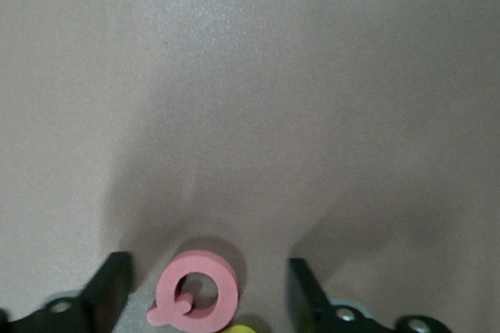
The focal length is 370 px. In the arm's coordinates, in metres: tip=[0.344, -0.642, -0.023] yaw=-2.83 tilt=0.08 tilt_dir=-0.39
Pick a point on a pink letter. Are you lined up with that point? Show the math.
Pink letter: pixel (171, 308)
Where the gripper would land: (207, 280)
Offset right in the image: about -0.012 m
Offset up in the image: about -0.004 m
Image right, in the arm's axes = (cos(yaw), sin(yaw)) = (cos(-2.83), sin(-2.83)) = (-0.952, -0.307)
Image up, in the arm's axes = (-sin(yaw), cos(yaw)) = (0.307, -0.952)
Move = offset right * image right + offset up * image up = -0.012 * (-0.952, -0.307) + (-0.004) * (0.307, -0.952) = (0.010, 0.007) m
Goal = tip + move = (0.344, -0.642) + (0.010, 0.007) = (0.354, -0.635) m
Length of the move = sqrt(0.010^2 + 0.007^2) = 0.012 m
Lined up (within 0.02 m)? 0.012 < 0.02, so yes
